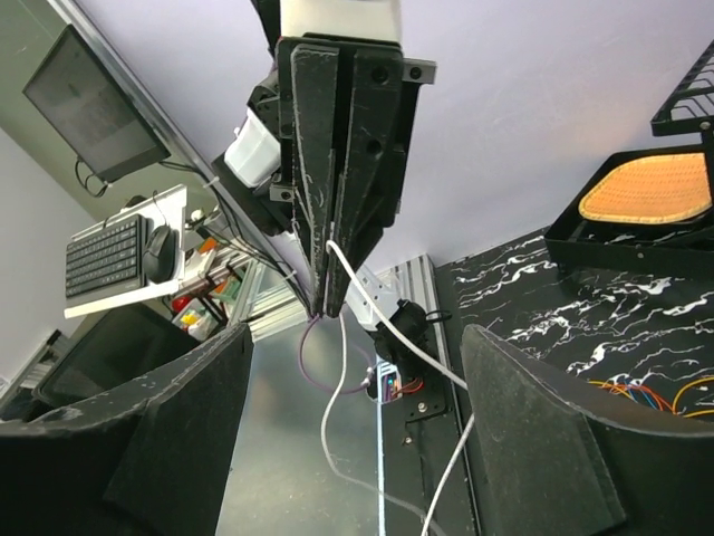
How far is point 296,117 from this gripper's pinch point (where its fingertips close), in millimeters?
110

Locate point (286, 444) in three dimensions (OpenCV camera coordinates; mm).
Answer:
(-133, 304, 768)

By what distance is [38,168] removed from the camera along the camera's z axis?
217.9 cm

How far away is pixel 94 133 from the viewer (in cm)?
75.3

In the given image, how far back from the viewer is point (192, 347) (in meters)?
1.668

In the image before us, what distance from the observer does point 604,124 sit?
794mm

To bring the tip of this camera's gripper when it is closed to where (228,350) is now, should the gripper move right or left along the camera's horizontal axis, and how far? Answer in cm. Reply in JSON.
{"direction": "left", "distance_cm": 3.5}

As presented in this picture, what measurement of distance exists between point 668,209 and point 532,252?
8.86 inches

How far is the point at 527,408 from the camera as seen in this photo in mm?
91

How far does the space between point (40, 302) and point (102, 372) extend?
2.979ft

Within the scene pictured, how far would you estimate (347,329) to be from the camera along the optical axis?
3.022ft

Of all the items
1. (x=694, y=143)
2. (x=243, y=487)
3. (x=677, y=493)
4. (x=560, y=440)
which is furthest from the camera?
(x=694, y=143)

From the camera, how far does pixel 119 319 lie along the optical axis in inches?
58.86

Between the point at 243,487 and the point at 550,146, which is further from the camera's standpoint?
the point at 550,146

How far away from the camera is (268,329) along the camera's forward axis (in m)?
1.078

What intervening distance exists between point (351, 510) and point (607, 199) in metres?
0.648

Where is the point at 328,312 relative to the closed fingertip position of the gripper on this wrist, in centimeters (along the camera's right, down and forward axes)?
(-1.4, -0.1, 5.5)

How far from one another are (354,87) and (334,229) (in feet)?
0.212

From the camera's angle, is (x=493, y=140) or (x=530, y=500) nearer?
(x=530, y=500)

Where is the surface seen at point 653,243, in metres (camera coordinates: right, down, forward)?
(0.452, -0.045, 0.670)

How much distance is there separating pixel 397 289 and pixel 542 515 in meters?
0.850

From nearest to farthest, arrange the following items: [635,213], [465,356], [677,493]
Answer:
[677,493]
[465,356]
[635,213]

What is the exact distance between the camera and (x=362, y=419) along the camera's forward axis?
727 millimetres

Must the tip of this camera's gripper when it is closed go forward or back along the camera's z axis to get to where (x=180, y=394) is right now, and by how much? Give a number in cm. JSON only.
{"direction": "back", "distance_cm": 6.1}

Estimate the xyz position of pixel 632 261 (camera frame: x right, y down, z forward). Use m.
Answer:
(0.390, -0.016, 0.624)

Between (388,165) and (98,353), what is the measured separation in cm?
152.0

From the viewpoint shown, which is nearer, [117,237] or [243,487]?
[243,487]
